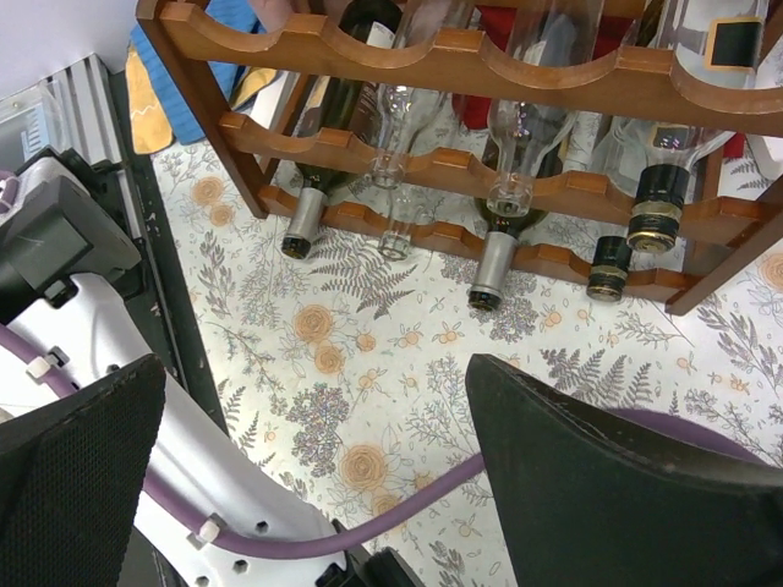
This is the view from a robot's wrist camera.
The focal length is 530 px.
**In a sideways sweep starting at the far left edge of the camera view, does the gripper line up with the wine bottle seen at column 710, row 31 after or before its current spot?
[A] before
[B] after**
B

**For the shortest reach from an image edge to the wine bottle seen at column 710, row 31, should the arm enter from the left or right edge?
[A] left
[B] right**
B

